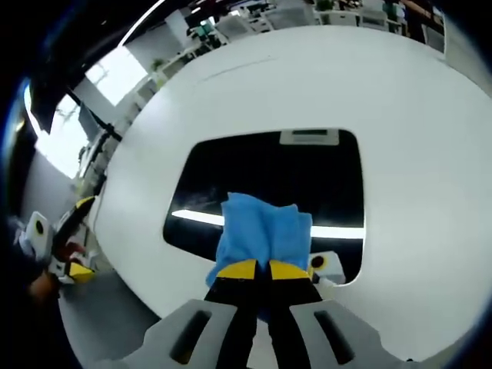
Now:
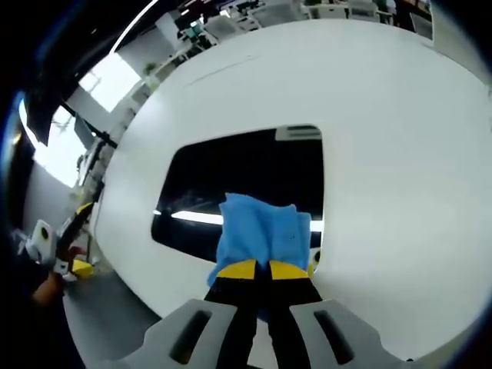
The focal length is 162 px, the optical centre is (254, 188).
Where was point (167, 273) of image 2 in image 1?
[176, 276]
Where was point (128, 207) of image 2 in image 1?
[132, 203]
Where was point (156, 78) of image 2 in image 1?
[163, 75]
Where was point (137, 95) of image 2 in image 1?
[143, 90]
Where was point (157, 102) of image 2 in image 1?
[164, 99]
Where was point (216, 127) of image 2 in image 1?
[233, 125]
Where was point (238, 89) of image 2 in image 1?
[255, 89]
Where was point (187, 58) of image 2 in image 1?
[196, 56]
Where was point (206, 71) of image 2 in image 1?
[217, 69]
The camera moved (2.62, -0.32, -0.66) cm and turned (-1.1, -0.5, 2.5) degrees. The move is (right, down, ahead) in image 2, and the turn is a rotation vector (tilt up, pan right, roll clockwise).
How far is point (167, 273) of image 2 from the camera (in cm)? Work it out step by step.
Match in image 1: (176, 276)
Lens distortion: too large to triangulate
Estimated depth ≈ 16.9 cm
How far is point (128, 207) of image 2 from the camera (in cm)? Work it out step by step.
Match in image 1: (132, 203)
Lens distortion: too large to triangulate
Estimated depth ≈ 27.3 cm
